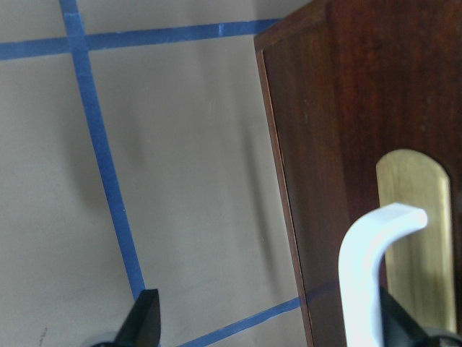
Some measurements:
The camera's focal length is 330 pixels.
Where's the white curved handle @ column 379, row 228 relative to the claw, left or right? It's right for the white curved handle @ column 379, row 228.
